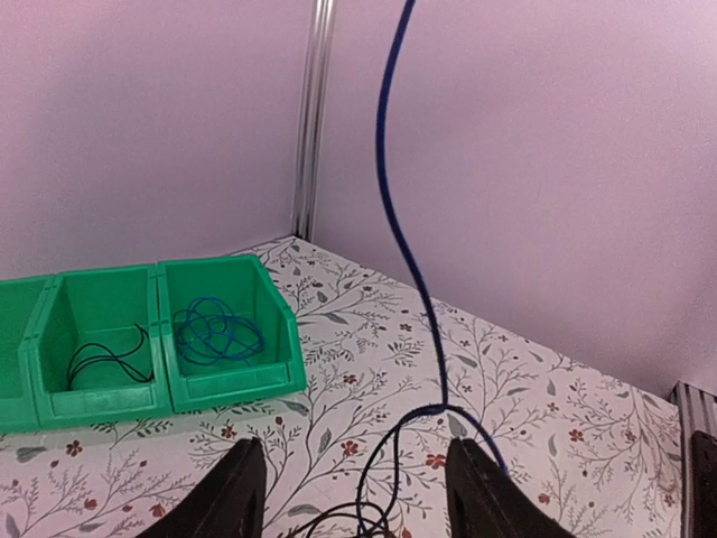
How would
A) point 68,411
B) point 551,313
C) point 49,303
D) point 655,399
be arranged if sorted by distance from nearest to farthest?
point 68,411 → point 49,303 → point 655,399 → point 551,313

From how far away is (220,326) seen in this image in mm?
430

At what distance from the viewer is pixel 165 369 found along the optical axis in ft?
0.919

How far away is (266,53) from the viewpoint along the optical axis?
0.557 meters

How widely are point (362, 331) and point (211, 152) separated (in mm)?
360

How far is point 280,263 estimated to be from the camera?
0.605 meters

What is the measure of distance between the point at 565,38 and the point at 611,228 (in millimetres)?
263

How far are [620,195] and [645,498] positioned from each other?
0.364 meters

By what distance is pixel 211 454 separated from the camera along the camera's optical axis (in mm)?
274

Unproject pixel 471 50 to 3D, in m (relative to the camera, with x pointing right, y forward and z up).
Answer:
(0.170, 0.483, 0.311)

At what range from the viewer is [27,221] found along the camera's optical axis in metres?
0.355

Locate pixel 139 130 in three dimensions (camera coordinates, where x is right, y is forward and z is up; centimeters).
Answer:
(-29.5, 44.5, 18.2)

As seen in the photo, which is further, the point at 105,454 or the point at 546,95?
the point at 546,95

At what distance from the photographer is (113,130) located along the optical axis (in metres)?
0.414

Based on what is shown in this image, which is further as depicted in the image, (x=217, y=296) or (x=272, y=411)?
(x=217, y=296)

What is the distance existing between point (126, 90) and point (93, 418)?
1.310ft

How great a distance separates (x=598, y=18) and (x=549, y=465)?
0.530 metres

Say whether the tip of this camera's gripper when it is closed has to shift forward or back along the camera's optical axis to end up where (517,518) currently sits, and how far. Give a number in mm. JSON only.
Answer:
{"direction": "back", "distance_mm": 37}

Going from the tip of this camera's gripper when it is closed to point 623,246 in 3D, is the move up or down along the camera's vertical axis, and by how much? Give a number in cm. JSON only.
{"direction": "up", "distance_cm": 7.6}

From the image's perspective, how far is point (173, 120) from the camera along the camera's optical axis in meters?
0.481

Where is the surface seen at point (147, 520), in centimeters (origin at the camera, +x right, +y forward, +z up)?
(-15.0, 20.4, -18.5)

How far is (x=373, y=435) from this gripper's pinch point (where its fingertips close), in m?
0.247

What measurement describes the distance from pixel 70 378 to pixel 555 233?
618mm

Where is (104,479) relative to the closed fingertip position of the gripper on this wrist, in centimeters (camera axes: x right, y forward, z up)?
(-19.7, 13.0, -11.8)

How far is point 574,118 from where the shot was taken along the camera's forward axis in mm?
426

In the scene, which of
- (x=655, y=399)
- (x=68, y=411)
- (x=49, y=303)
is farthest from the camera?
(x=655, y=399)

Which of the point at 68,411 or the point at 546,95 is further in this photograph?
the point at 546,95
